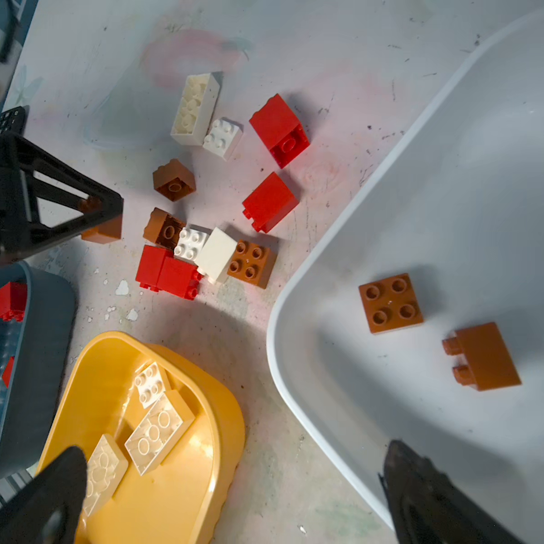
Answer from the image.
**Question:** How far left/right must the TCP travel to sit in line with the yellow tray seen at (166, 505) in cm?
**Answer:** Left by 6 cm

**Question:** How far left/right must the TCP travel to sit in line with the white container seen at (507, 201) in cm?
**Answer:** Right by 18 cm

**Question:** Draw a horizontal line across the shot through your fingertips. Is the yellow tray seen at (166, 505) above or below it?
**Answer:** Below

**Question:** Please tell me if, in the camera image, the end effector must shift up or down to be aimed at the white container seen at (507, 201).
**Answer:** Up

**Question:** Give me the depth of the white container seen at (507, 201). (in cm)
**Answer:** 20 cm

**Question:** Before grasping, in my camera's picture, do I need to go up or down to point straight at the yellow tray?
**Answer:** Down

